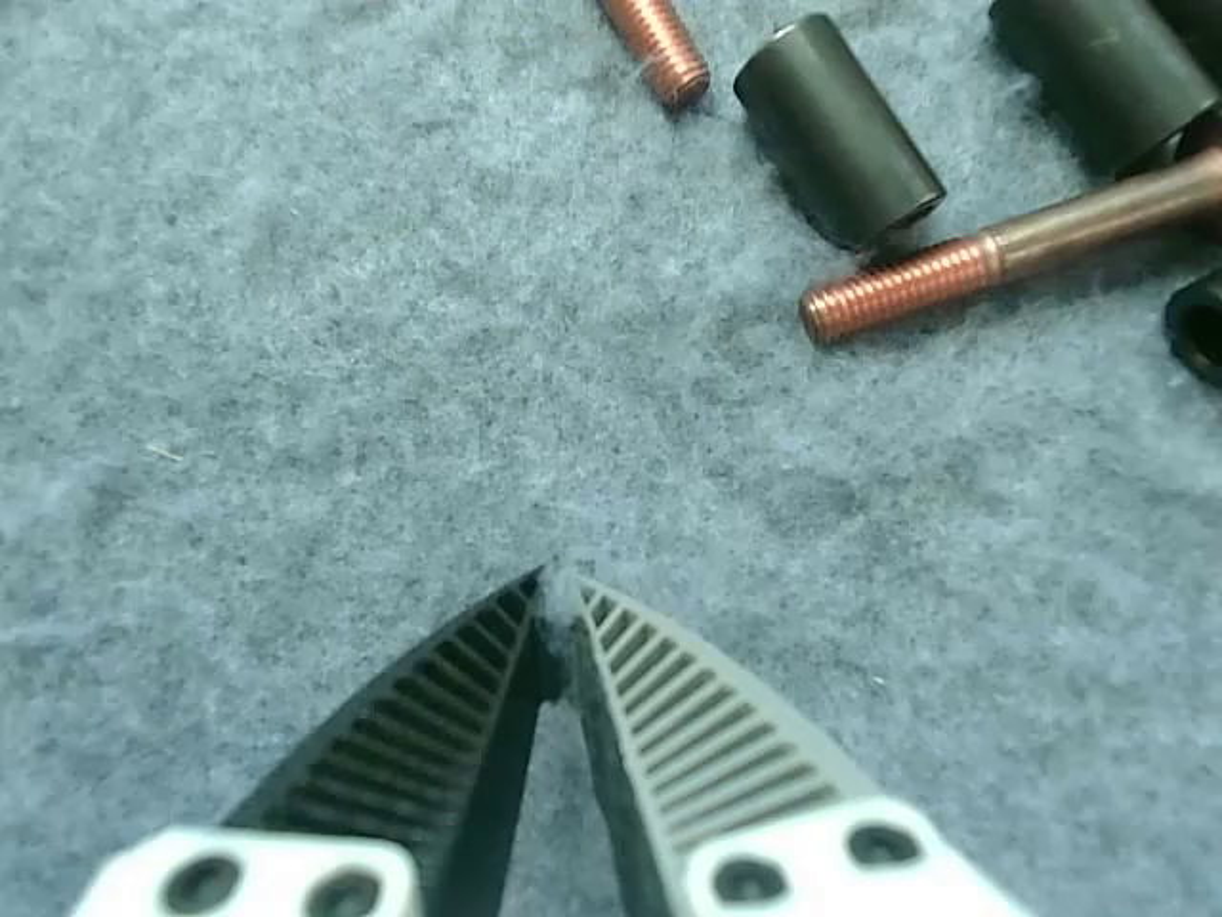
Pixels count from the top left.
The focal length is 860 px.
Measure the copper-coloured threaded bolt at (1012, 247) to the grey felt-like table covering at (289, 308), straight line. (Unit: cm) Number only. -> 11
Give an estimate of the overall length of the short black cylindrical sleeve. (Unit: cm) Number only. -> 3
